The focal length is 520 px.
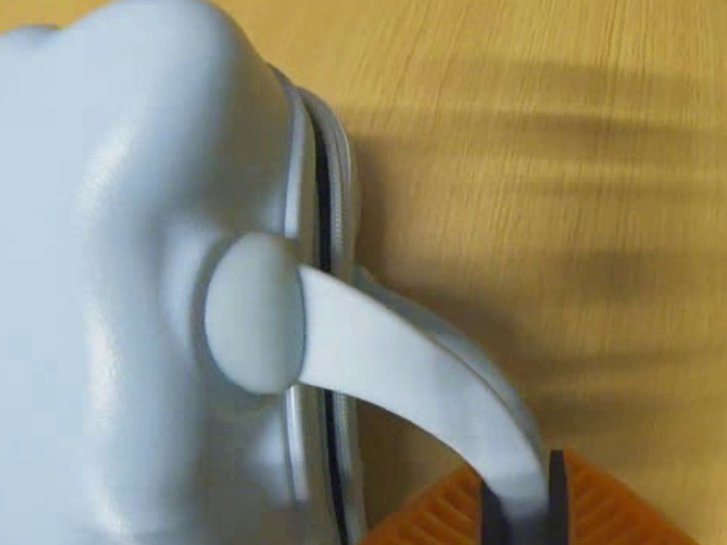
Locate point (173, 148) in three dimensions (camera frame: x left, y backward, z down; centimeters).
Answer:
(3.7, -8.7, -2.4)

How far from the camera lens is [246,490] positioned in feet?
0.348

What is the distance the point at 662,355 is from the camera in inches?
8.32

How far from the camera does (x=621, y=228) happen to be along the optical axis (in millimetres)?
224

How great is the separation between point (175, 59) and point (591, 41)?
0.247 meters

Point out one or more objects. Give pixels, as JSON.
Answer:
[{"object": "suitcase", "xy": [48, 341]}]

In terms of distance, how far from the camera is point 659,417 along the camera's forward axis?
20.5 centimetres

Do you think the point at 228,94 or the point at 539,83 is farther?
the point at 539,83

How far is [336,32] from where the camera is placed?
25.7cm

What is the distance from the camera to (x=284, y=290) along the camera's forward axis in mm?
102

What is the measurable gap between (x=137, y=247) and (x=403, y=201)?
0.162 meters

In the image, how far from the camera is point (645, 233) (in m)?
0.222

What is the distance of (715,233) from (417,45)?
20.1cm

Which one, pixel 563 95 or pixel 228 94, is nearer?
pixel 228 94

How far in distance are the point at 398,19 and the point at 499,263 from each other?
16.7 cm

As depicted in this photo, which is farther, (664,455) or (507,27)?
(507,27)

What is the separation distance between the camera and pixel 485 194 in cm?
23.1

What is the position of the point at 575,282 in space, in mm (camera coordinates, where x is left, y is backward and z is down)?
(-98, -221, 6)
